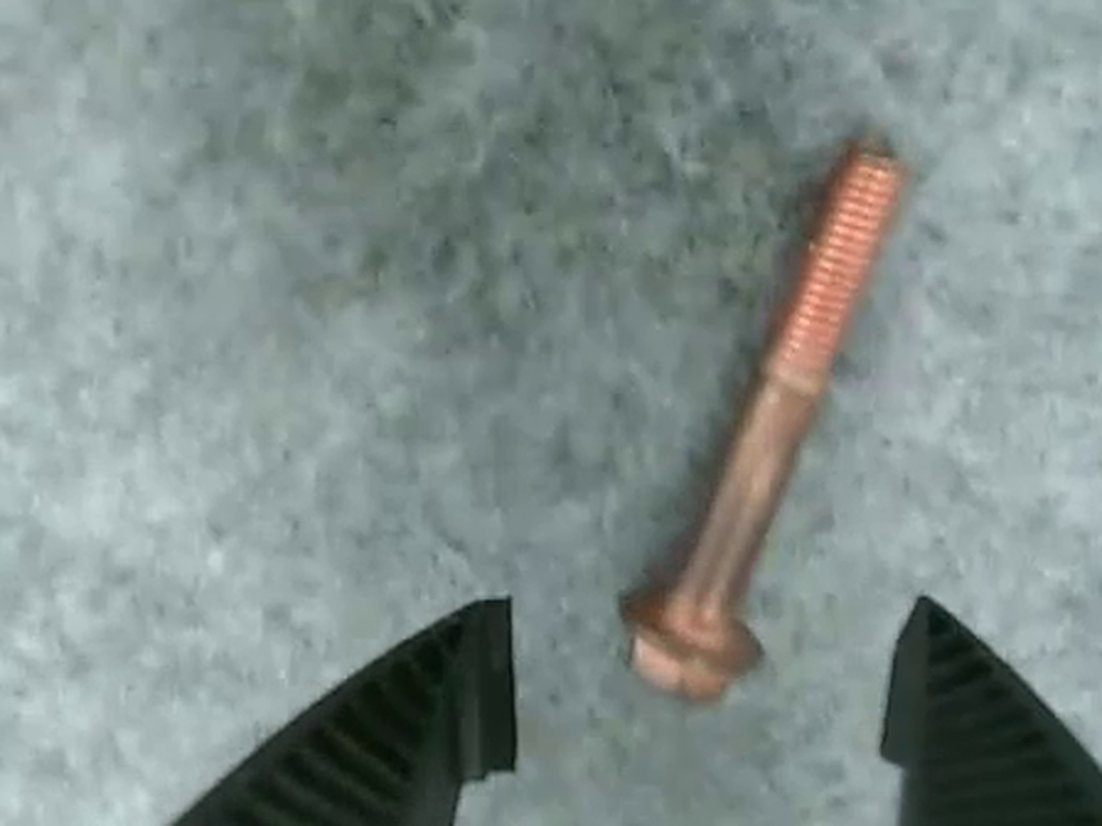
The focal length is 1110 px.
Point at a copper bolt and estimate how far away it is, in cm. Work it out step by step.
Position in the image: (761, 436)
Edge pixels: (670, 692), (839, 160)
Span in pixels = √((839 - 670)² + (692 - 160)²) = 558 px
Real span ≈ 7.4 cm
Depth = focal length × real span / span in pixels = 1110 × 7.4 / 558 = 14.7 cm
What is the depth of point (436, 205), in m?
0.146
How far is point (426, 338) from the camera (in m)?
0.152
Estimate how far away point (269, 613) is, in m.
0.165
